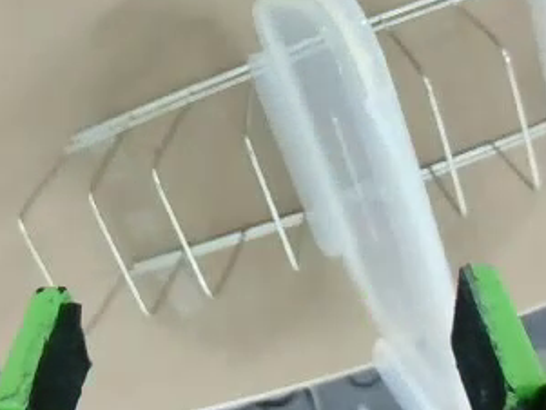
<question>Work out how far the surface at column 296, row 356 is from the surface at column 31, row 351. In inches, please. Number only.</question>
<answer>12.8</answer>
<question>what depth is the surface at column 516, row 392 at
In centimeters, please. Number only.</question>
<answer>9.9</answer>
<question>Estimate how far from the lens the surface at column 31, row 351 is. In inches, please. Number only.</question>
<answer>4.4</answer>
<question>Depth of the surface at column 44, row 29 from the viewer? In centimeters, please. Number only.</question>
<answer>34.5</answer>
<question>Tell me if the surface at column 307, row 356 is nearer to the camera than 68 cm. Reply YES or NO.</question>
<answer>YES.</answer>
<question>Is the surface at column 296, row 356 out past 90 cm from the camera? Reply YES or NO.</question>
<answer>NO.</answer>
